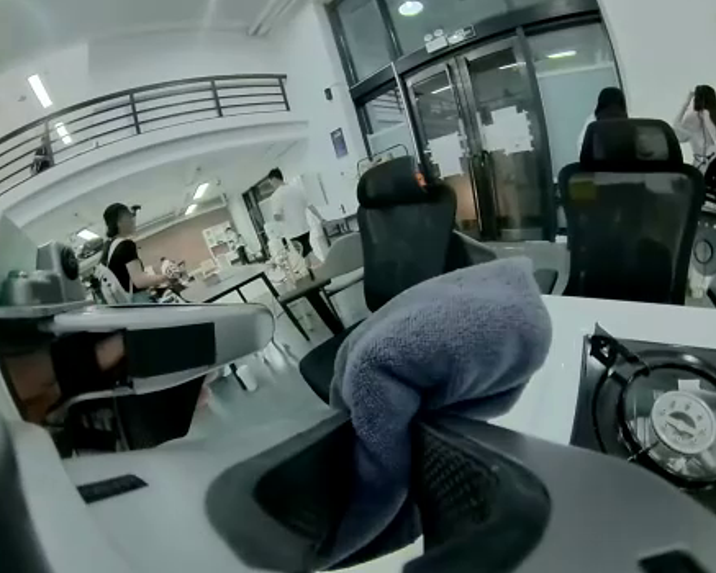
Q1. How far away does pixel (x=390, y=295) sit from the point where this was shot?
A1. Around 1.053 m

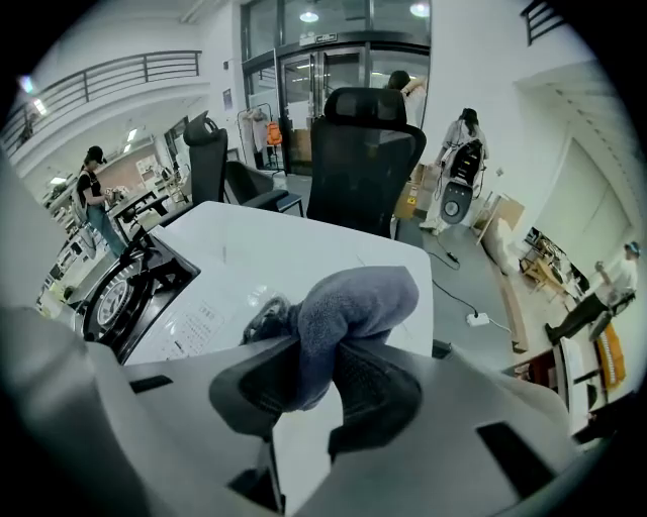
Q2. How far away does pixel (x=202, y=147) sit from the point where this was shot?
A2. Around 0.613 m

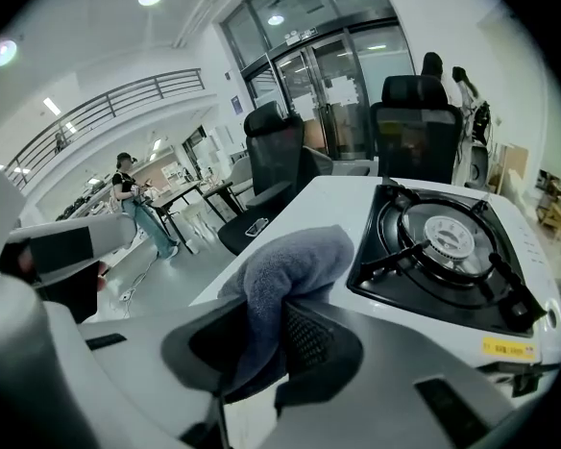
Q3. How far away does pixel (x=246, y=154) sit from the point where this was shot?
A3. Around 3.883 m

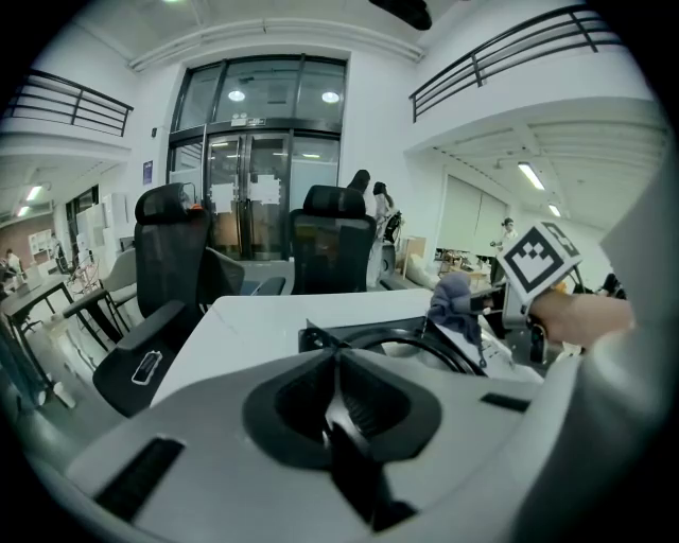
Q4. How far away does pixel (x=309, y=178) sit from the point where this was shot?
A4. Around 2.699 m

